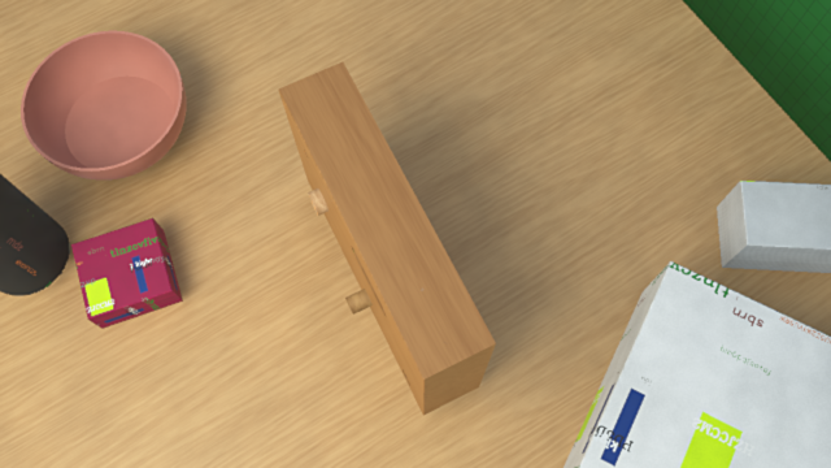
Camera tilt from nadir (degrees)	21 deg
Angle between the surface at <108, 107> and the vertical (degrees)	90 deg
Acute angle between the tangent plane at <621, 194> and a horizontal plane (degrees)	0 deg
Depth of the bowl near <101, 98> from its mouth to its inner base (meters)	0.040 m
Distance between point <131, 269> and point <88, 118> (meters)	0.150 m
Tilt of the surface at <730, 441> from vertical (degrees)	90 deg
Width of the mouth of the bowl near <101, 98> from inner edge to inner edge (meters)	0.119 m
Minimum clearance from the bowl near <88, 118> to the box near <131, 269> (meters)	0.040 m
